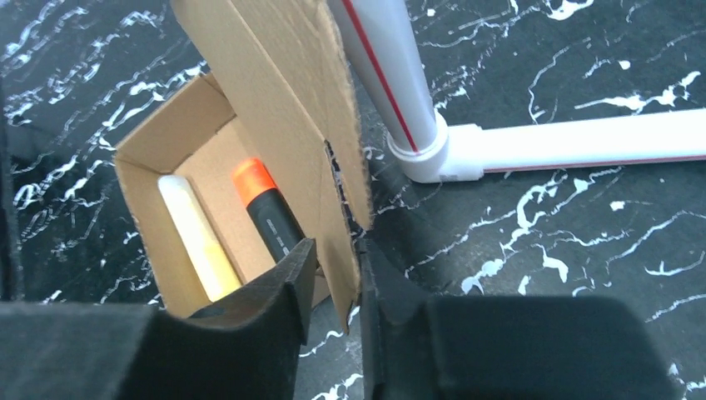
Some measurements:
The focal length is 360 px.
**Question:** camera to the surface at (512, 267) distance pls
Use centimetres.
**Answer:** It's 20.8 cm away.

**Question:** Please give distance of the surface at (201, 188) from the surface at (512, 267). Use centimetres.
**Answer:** 24.4 cm or so.

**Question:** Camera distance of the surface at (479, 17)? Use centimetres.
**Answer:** I'd estimate 26.2 cm.

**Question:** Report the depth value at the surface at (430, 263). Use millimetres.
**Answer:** It's about 224 mm away.

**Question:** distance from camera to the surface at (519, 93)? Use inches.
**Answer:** 9.3 in.

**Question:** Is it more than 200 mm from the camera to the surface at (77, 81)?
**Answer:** yes

